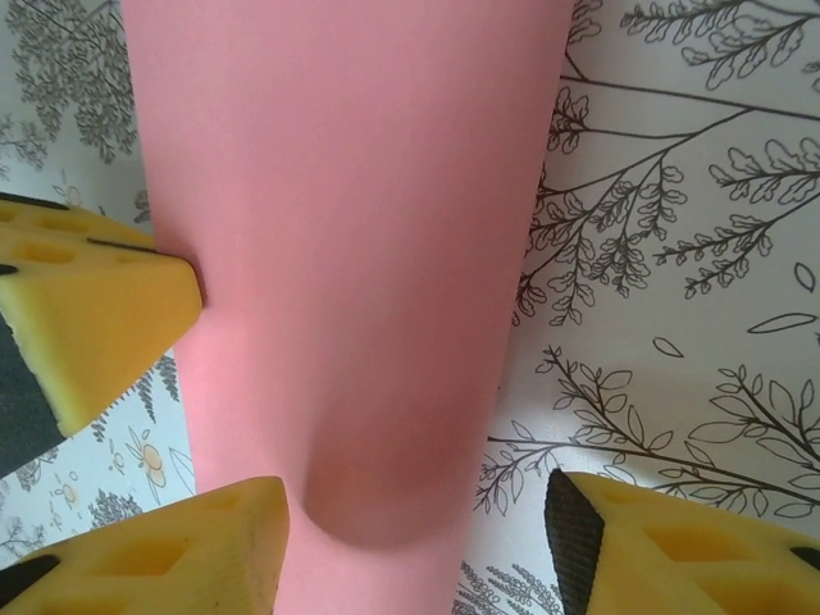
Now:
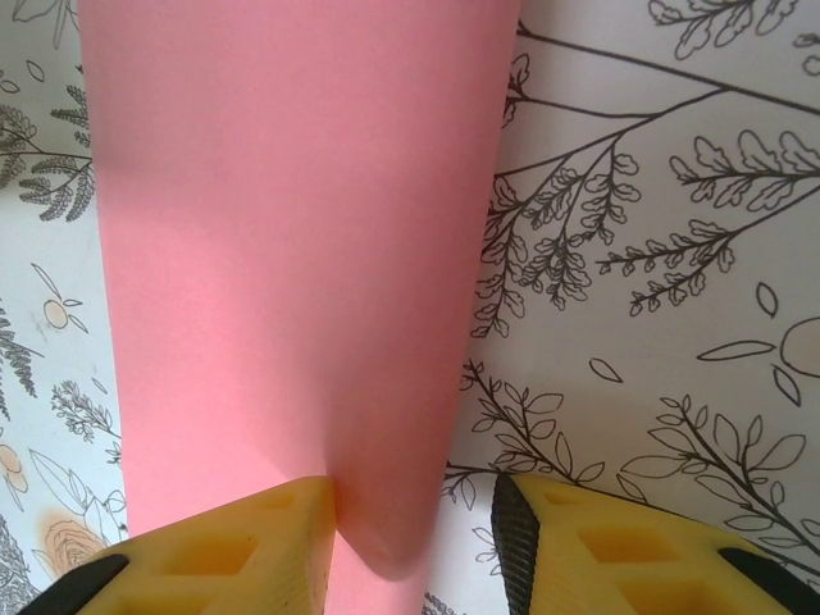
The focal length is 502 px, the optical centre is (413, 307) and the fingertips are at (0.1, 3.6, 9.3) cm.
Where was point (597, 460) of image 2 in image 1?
[666, 429]
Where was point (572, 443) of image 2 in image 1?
[642, 415]
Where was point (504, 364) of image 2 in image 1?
[579, 347]
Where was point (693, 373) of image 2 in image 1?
[746, 345]
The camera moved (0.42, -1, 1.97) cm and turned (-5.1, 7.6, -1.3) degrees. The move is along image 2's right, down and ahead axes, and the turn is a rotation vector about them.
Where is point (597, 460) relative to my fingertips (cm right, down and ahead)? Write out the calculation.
Same point in image 1: (666, 429)
Lens distortion: small
With the camera's turn undone = (666, 429) rotated by (5.1, -7.6, 1.3) degrees = (582, 382)
Parallax in y = 382 - 460 = -78 px
Pixels from centre = 382 - 307 = 75 px
Depth = (focal length · move down - pixels from centre · move ahead) / parallax = (502 · (-1) - 75 · 1.97) / (-78) = (-502 - 147.75) / (-78) = -649.75 / (-78) = 8.3 cm
Right of the camera = (x - centre x) · depth / focal length = (597 - 413) · 8.3 / 502 = 3.0 cm
Down from the camera = (y - centre y) · depth / focal length = (460 - 307) · 8.3 / 502 = 2.5 cm
From the fingertips = (right, down, depth) - fingertips = (3.0, 2.5, 8.3) - (0.1, 3.6, 9.3) = (2.9, -1.1, -1.0) cm
Between the fingers? maybe
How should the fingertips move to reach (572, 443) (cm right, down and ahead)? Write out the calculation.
Same point in image 1: (642, 415)
Lens distortion: small
With the camera's turn undone = (642, 415) rotated by (5.1, -7.6, 1.3) degrees = (561, 369)
Parallax in y = 369 - 443 = -74 px
Pixels from centre = 369 - 307 = 62 px
Depth = (focal length · move down - pixels from centre · move ahead) / parallax = (502 · (-1) - 62 · 1.97) / (-74) = (-502 - 122.14) / (-74) = -624.14 / (-74) = 8.4 cm
Right of the camera = (x - centre x) · depth / focal length = (572 - 413) · 8.4 / 502 = 2.7 cm
Down from the camera = (y - centre y) · depth / focal length = (443 - 307) · 8.4 / 502 = 2.3 cm
From the fingertips = (right, down, depth) - fingertips = (2.7, 2.3, 8.4) - (0.1, 3.6, 9.3) = (2.6, -1.3, -0.9) cm
Between the fingers? maybe
